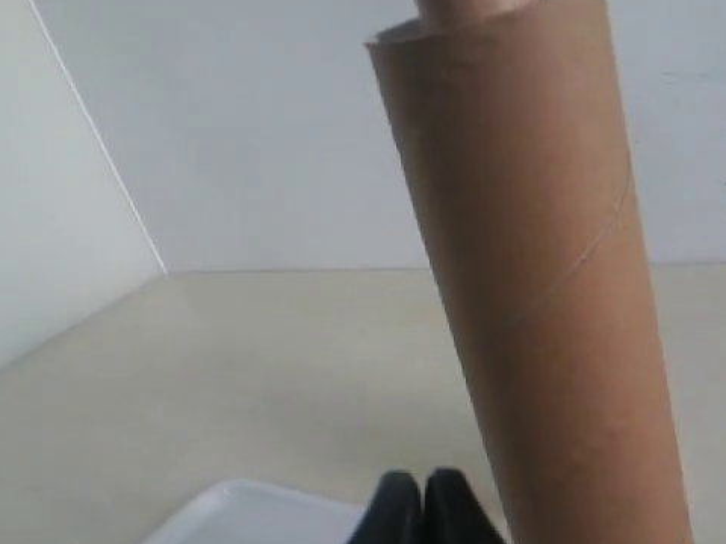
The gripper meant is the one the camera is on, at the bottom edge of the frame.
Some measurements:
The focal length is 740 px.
With respect to the gripper tips, the lateral displacement of the cardboard tube at (505, 103) is 16 millimeters right.
Along the tool axis, the cardboard tube at (505, 103) sits beyond the tool tip by 46 millimeters.
